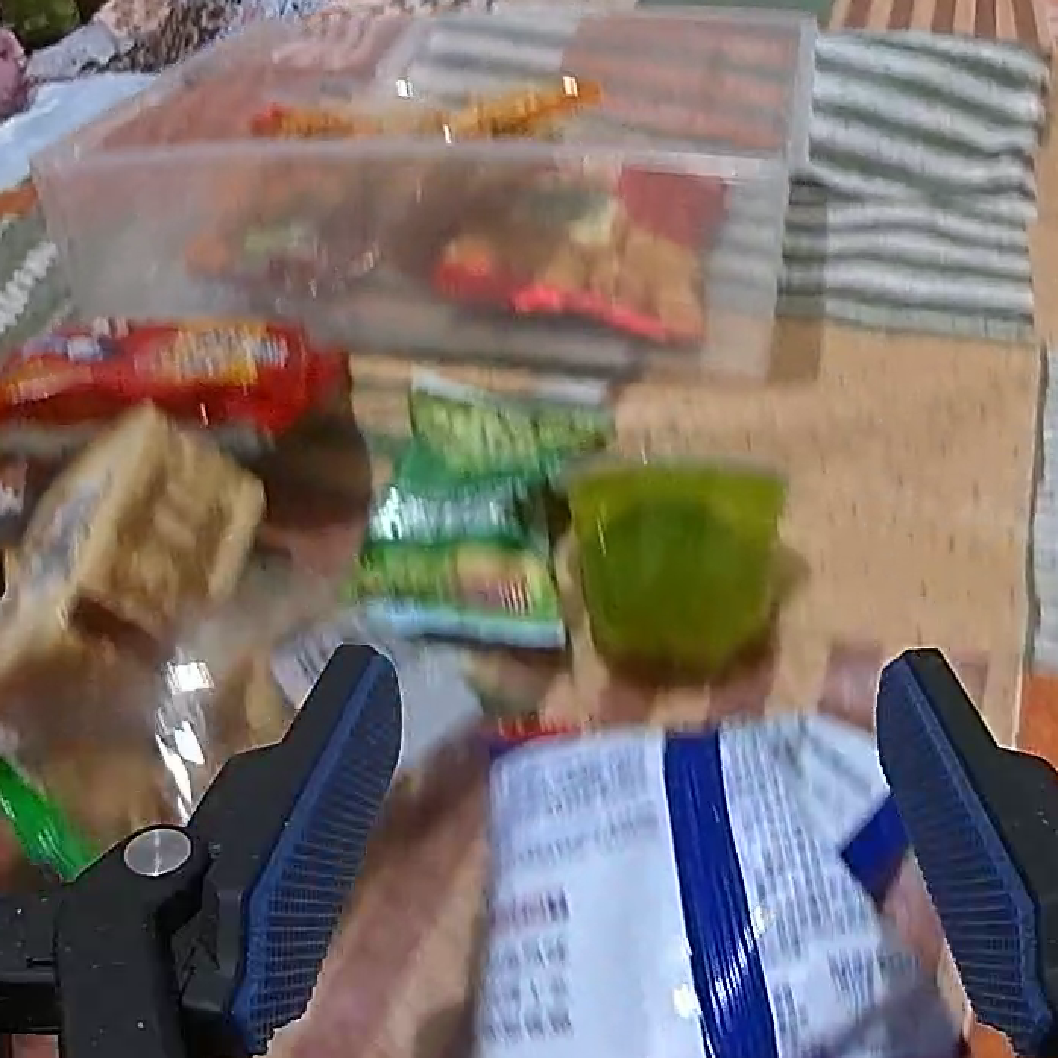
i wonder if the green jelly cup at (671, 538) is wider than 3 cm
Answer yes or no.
Yes.
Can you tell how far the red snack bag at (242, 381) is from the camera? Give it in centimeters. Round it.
22
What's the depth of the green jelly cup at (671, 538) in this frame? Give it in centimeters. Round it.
20
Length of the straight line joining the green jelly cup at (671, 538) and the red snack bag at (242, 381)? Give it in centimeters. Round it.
11
